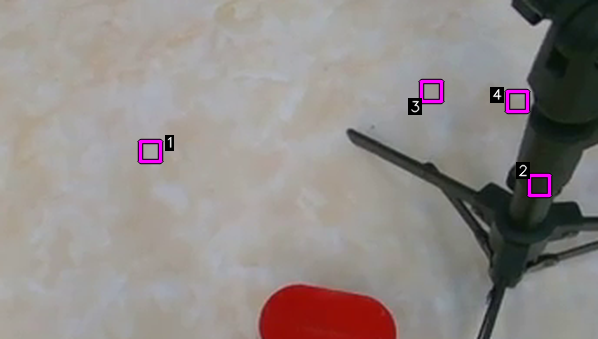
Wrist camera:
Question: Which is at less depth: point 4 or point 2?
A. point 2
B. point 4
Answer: A.

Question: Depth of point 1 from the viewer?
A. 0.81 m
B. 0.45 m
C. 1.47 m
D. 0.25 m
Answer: B.

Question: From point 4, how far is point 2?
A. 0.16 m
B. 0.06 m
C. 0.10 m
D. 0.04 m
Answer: A.

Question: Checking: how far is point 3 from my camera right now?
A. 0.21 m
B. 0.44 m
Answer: B.

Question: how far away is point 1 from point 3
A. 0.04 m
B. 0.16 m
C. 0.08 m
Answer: B.

